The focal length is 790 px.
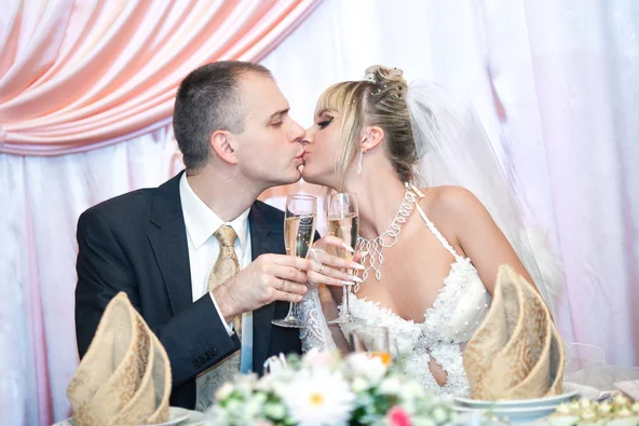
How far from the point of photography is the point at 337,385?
1.14 m

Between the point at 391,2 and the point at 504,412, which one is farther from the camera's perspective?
the point at 391,2

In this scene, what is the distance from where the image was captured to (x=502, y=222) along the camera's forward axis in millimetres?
3093

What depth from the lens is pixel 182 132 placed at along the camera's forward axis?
3.07m

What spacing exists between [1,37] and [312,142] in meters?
1.46

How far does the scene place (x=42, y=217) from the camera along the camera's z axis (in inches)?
137

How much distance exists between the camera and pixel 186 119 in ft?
10.0

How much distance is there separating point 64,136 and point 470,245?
1.77 m

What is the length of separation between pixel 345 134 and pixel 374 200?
0.29 metres

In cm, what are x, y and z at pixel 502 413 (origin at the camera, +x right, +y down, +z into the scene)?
(35, 39, 152)

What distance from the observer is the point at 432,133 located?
10.2 ft

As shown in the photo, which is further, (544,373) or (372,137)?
(372,137)

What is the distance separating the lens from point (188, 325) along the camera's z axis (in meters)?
2.35

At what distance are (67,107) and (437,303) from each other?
5.90 feet

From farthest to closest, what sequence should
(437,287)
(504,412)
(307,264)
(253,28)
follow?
(253,28), (437,287), (307,264), (504,412)

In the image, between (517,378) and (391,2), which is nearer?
(517,378)

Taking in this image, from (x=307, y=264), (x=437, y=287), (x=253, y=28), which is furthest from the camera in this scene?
(x=253, y=28)

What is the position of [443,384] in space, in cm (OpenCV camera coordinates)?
(45, 63, 288)

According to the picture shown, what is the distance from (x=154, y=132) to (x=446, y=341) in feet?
5.48

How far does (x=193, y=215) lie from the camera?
114 inches

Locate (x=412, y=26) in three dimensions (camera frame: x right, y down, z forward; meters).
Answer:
(0.44, -0.87, 3.69)

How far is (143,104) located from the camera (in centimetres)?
346

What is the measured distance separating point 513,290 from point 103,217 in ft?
5.24
